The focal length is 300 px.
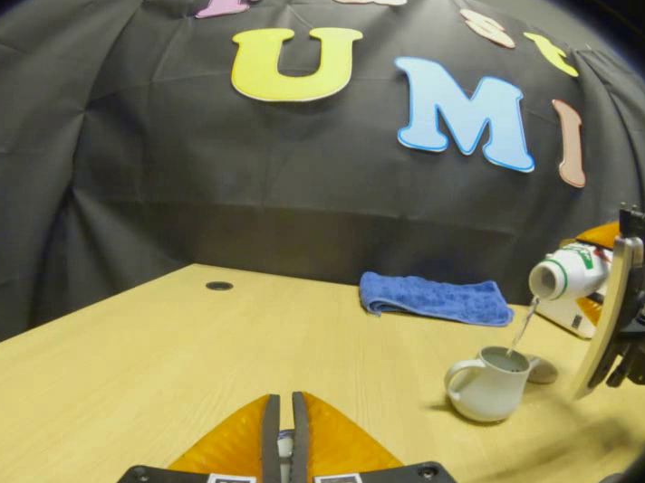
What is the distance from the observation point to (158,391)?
0.707ft

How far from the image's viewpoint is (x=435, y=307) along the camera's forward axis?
0.56 meters

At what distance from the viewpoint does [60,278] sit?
58.8 cm

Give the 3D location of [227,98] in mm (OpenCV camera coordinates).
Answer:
(-224, -429, 637)

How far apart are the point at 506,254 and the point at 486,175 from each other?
0.777 feet

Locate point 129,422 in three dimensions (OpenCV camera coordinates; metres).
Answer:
(-0.161, 0.173, 0.158)

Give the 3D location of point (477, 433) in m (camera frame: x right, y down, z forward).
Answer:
(0.170, 0.209, 0.200)

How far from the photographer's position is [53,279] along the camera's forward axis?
0.56 m

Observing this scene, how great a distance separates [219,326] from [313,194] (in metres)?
0.42

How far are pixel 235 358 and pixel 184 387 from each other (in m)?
0.09

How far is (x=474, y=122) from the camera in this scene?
0.64m

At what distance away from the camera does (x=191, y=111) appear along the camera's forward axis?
2.072 feet

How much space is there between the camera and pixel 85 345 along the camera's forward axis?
25.3 cm

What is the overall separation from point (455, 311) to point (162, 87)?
0.96 meters

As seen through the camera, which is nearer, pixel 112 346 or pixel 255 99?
pixel 112 346

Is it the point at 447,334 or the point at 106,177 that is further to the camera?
the point at 106,177

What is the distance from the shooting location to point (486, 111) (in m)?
0.63

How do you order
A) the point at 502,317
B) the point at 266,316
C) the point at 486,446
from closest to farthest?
the point at 486,446
the point at 266,316
the point at 502,317

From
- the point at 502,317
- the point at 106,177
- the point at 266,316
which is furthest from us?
the point at 106,177

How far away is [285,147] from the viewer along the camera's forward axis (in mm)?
670

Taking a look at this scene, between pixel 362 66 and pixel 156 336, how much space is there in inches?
32.93

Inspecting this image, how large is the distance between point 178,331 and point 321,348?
8.08 inches

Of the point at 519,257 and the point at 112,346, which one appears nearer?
the point at 112,346
